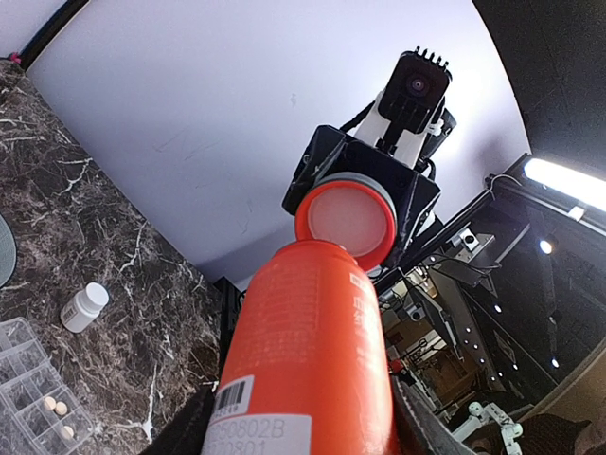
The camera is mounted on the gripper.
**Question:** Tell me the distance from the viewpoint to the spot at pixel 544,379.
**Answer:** Somewhere near 3832mm.

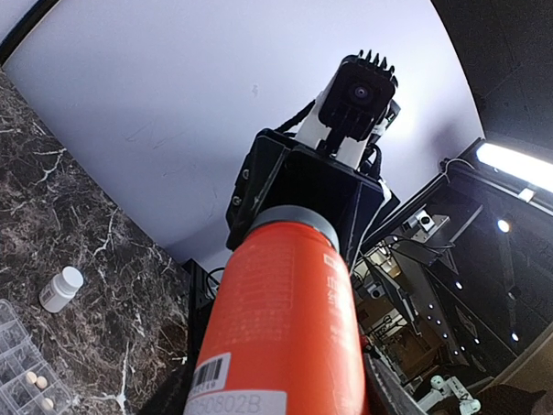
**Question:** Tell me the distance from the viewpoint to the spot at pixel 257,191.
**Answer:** Somewhere near 177mm.

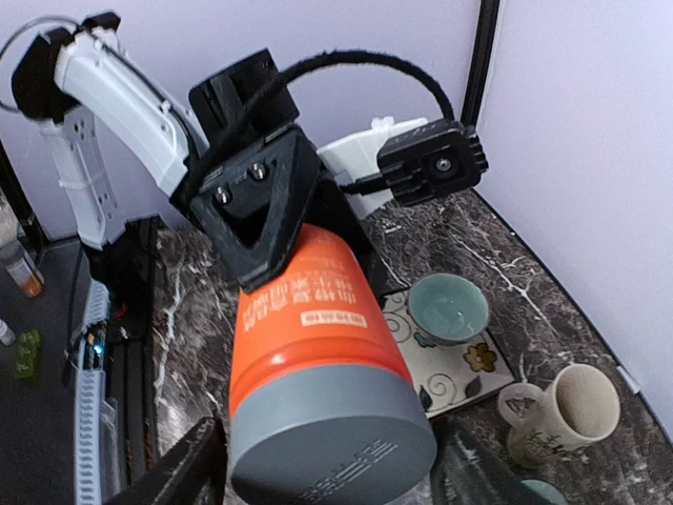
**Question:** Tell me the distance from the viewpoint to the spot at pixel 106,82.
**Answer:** Somewhere near 252mm.

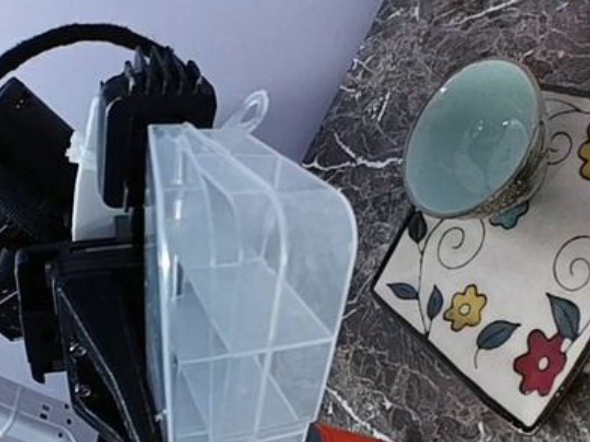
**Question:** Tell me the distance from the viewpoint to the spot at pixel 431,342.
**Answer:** Somewhere near 354mm.

